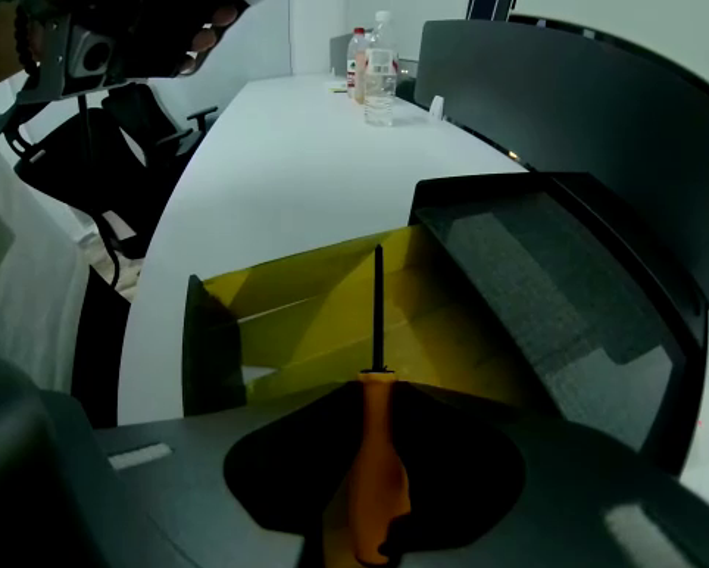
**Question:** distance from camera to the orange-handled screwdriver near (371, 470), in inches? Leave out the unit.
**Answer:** 3.5

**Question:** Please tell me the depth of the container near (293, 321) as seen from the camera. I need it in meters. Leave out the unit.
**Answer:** 0.151

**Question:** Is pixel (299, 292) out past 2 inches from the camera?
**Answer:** yep

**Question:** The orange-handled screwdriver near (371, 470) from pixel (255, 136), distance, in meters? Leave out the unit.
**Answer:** 0.519

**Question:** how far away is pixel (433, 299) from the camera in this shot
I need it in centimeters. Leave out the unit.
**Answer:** 15.5

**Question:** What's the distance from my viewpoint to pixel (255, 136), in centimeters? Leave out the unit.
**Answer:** 37.6

